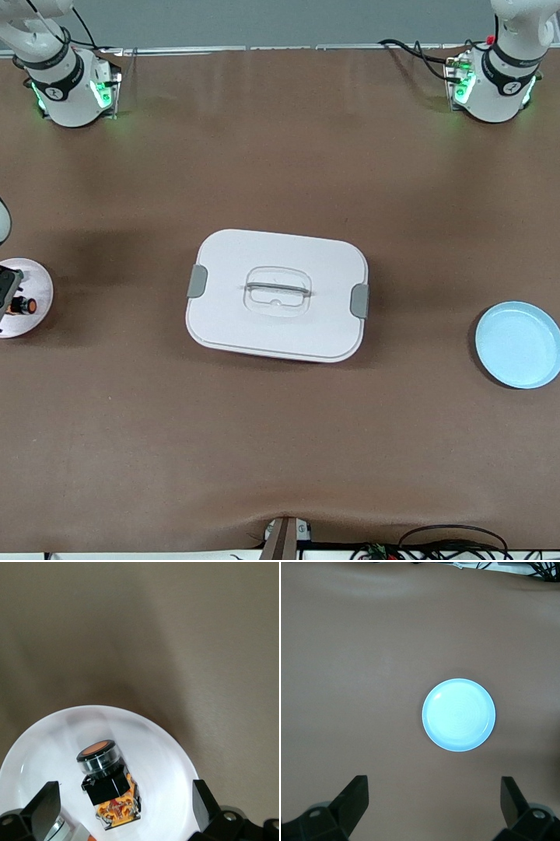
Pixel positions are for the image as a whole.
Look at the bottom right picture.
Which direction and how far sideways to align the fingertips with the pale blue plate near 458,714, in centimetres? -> Something like 3.5 centimetres right.
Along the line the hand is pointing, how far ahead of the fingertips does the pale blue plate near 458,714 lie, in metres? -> Approx. 0.422 metres.
